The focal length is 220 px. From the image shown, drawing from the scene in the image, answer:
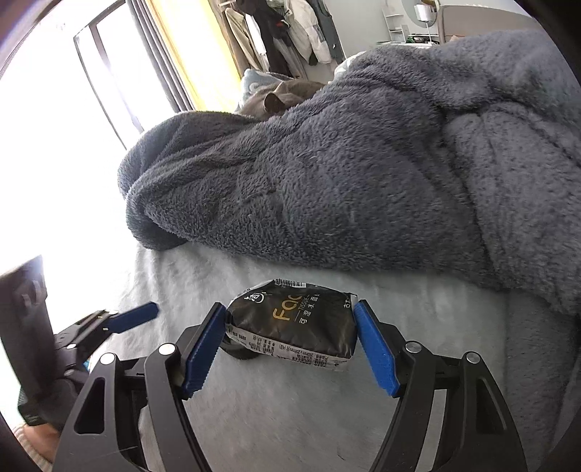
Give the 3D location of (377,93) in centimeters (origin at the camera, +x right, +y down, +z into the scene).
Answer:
(9.5, -16.5, 18.9)

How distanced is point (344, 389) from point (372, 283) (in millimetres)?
92

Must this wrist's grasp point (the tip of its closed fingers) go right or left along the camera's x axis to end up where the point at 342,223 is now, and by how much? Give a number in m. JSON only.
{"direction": "right", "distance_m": 0.039}

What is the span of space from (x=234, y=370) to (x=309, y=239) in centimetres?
12.6

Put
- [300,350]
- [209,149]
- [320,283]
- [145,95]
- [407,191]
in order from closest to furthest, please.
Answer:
[300,350] → [407,191] → [320,283] → [209,149] → [145,95]

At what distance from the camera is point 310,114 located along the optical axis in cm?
22.8

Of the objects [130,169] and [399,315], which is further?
[130,169]

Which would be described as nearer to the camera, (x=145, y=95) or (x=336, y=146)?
(x=336, y=146)

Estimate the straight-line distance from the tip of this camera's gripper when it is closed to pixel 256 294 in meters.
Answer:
0.022

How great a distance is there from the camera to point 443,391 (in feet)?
0.324

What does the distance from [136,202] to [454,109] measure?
0.372 meters

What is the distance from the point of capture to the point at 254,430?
0.116m

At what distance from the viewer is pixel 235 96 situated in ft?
4.900

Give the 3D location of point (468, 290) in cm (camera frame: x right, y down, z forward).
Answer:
(15.2, 3.8, 14.2)

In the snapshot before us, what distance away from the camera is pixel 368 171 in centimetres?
16.2

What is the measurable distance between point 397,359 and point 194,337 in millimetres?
82

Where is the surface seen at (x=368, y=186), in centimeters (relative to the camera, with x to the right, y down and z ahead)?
(6.0, -4.5, 16.0)

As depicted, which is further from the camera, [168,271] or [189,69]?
[189,69]

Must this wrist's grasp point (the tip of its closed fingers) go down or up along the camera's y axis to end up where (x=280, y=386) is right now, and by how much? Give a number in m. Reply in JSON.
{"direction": "down", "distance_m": 0.066}

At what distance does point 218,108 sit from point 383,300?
188.5 cm

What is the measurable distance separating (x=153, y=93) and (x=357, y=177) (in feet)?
7.762

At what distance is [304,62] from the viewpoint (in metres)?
1.466

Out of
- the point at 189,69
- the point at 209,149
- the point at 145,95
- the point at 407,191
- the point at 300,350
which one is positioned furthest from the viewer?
the point at 145,95

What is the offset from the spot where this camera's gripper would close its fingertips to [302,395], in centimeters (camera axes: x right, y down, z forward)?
(0.7, 6.8, 0.0)

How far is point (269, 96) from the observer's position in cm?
30.0

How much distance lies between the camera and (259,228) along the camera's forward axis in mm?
203

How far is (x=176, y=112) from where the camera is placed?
1406 millimetres
